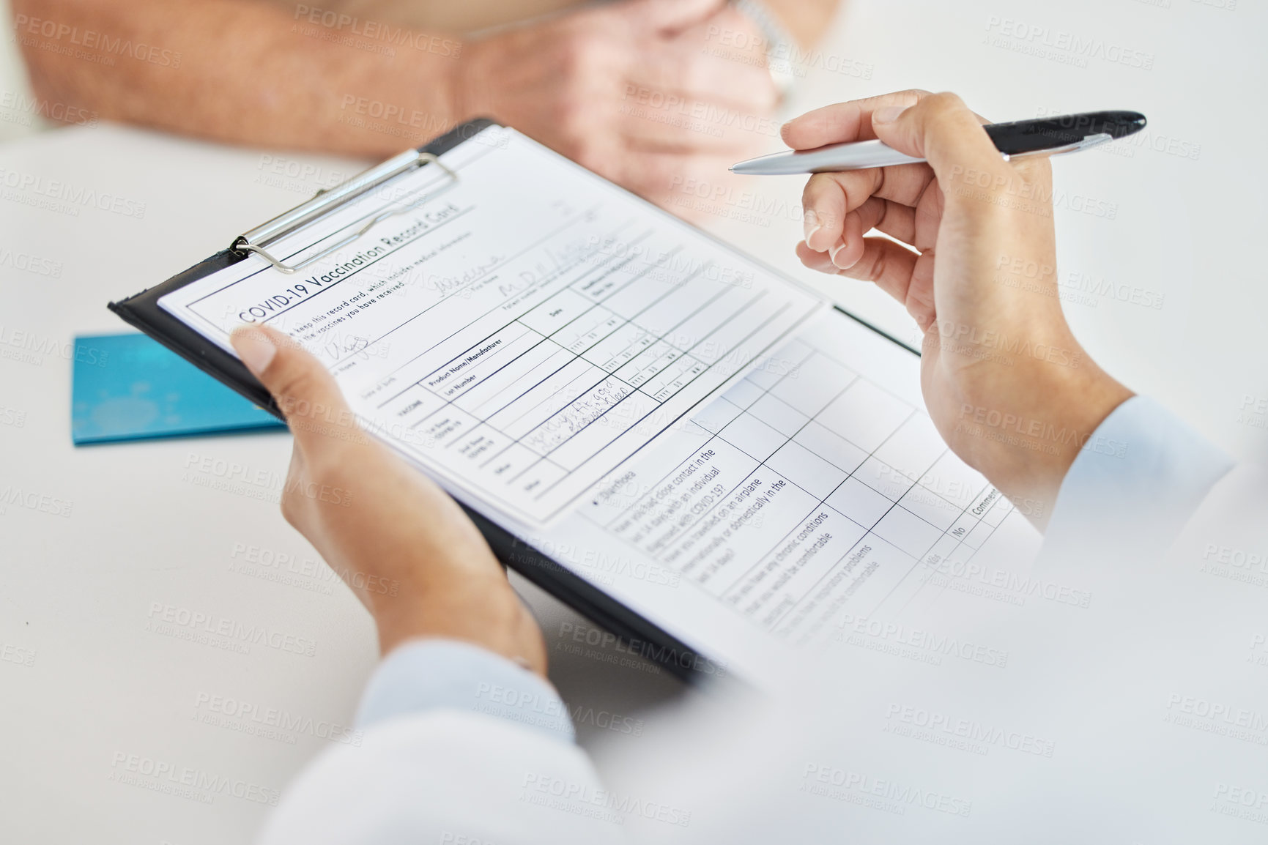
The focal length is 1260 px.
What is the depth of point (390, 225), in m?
0.496
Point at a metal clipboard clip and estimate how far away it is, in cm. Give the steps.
Position in the image: (336, 200)
Edges: (240, 253), (442, 162)
Size in the image = √((442 - 240)² + (253 - 162)²) = 222 px
True size ≈ 8.7 cm
Distance from the camera = focal length × true size / size in the image = 1260 × 8.7 / 222 = 49.4 cm
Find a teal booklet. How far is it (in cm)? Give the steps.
Position in the image: (150, 393)
Edges: (74, 378), (284, 426)
Size in the image = √((284 - 74)² + (426 - 378)²) = 215 px
True size ≈ 9.1 cm
Distance from the camera = focal length × true size / size in the image = 1260 × 9.1 / 215 = 53.3 cm
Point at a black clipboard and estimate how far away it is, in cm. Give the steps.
Position in the image: (494, 536)
Edges: (222, 251), (723, 669)
Size in the image = √((723 - 222)² + (669 - 251)²) = 652 px
True size ≈ 21.2 cm
Distance from the camera = focal length × true size / size in the image = 1260 × 21.2 / 652 = 41.0 cm
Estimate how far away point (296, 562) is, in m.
0.485
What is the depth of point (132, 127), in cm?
67.8
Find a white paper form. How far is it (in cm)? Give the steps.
Position in the image: (510, 321)
Edges: (170, 295), (814, 310)
Size in the image = √((814 - 170)² + (310 - 295)²) = 644 px
True size ≈ 24.2 cm
Distance from the camera = focal length × true size / size in the image = 1260 × 24.2 / 644 = 47.3 cm
